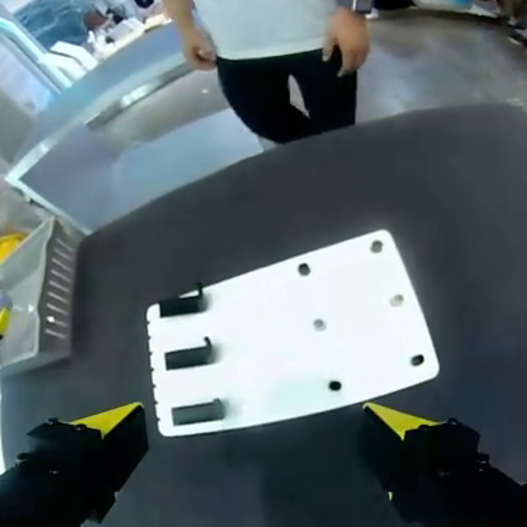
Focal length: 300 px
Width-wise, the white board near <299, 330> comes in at 15.9 cm.
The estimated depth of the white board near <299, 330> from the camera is 28.8 cm.
